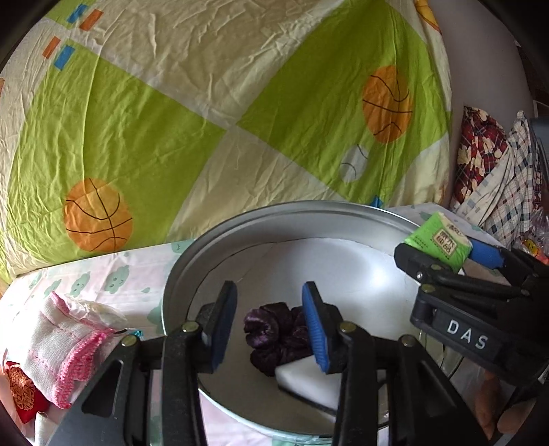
foreground pick, point (318, 127) vs point (346, 185)	point (318, 127)
Euclidean point (346, 185)–point (253, 93) (cm)	22.7
point (317, 154) / point (269, 225) distance (cm)	15.4
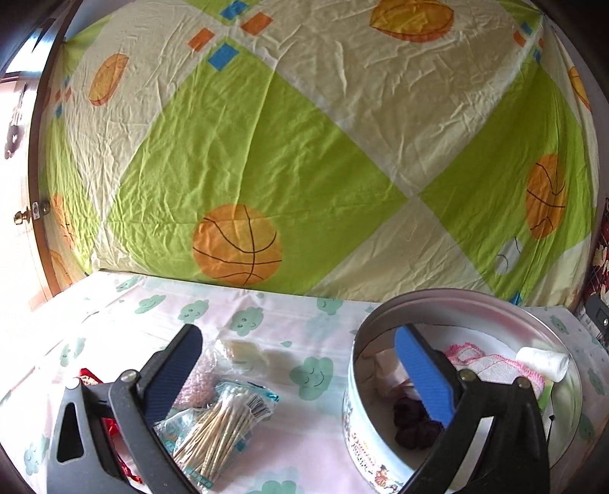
foreground pick, point (386, 353) vs point (192, 228)	point (386, 353)
Euclidean point (386, 353)–point (377, 170) (cm)	21.2
point (141, 233) / point (192, 228) distance (cm)	12.5
